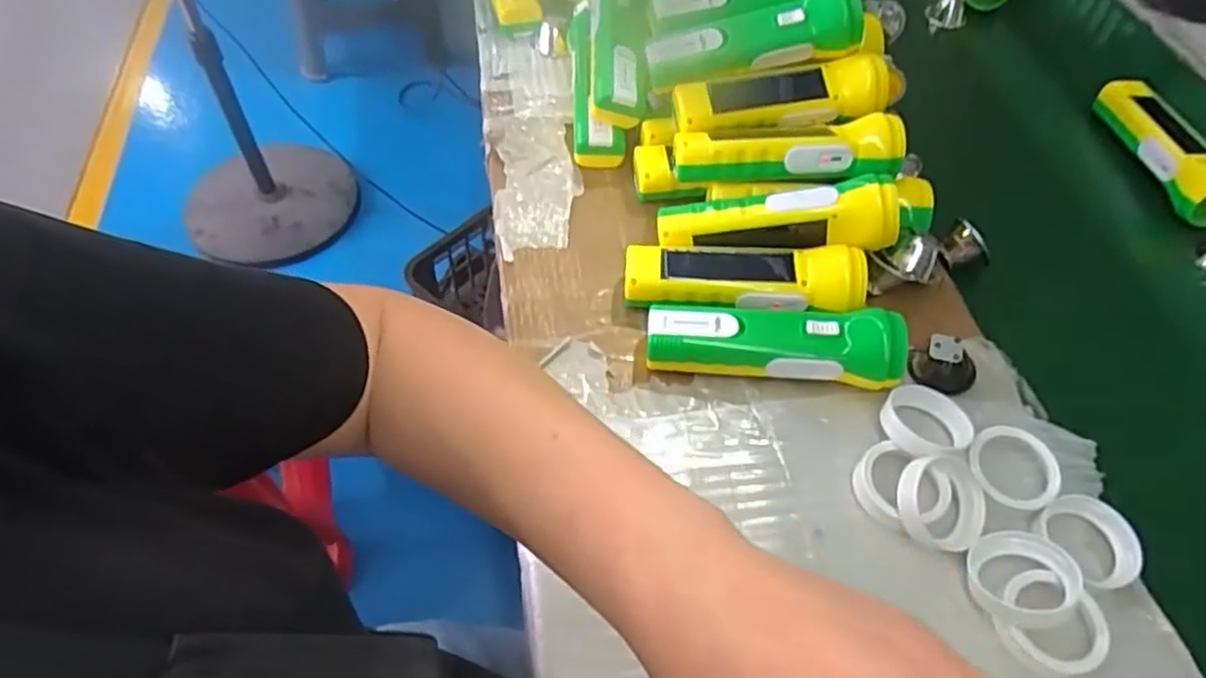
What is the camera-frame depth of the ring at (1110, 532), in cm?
40.3
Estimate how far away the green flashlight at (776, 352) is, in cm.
46.7
